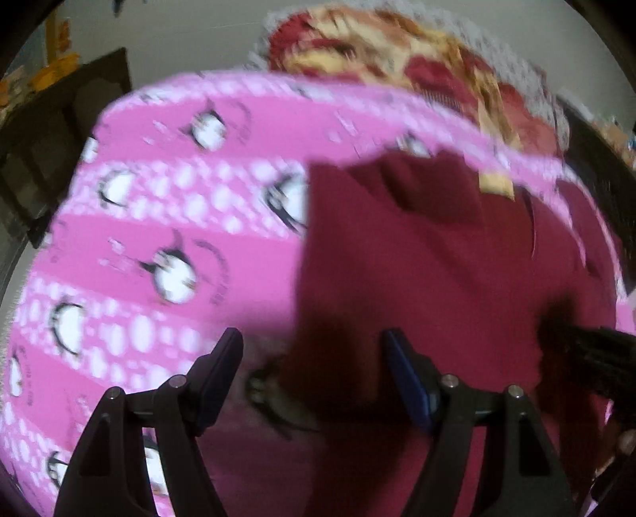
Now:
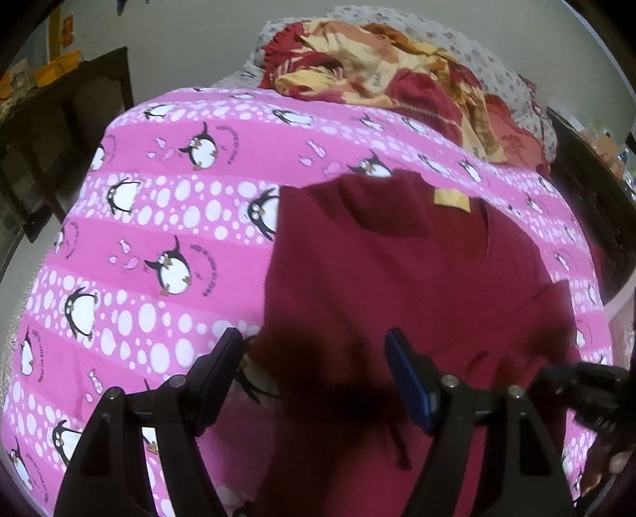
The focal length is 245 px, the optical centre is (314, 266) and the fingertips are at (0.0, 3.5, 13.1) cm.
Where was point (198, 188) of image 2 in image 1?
[204, 174]
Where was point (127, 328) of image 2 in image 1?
[119, 346]
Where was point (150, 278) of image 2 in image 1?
[145, 283]
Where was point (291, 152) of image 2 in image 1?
[316, 129]
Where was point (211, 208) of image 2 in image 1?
[220, 196]
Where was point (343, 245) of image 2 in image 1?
[393, 237]
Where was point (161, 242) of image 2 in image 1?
[159, 239]
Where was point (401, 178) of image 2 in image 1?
[449, 159]
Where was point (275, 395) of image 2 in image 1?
[311, 430]
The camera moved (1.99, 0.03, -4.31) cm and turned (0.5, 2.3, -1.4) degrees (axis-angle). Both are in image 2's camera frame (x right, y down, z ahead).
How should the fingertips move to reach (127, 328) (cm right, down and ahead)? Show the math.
In image 1: (119, 346)
Lens distortion: significant, but it mostly cancels in the depth
Corrected for the turn = (119, 346) rotated by (-0.5, -2.3, 1.4) degrees = (100, 346)
Disparity in x = 100 - 127 = -27 px
Pixels from centre = 100 - 314 = -214 px
Depth = (focal length × move right - pixels from centre × move ahead) / disparity = (245 × 1.99 - (-214) × (-4.31)) / (-27) = (487.55 - 922.34) / (-27) = -434.79 / (-27) = 16.1 cm
Right of the camera ≈ -16.2 cm
Down from the camera ≈ 5.4 cm
Offset = (right, down, depth) - fingertips = (-16.2, 5.4, 16.1) - (0.0, 3.5, 13.1) = (-16.2, 1.9, 3.0) cm
Between the fingers? no
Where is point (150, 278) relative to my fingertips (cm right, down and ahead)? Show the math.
In image 1: (145, 283)
Lens distortion: too large to triangulate
Depth by eye ≈ 18.7 cm
Right of the camera ≈ -15.0 cm
Down from the camera ≈ 1.1 cm
Offset = (right, down, depth) - fingertips = (-15.0, 1.1, 18.7) - (0.0, 3.5, 13.1) = (-15.0, -2.4, 5.6) cm
Between the fingers? no
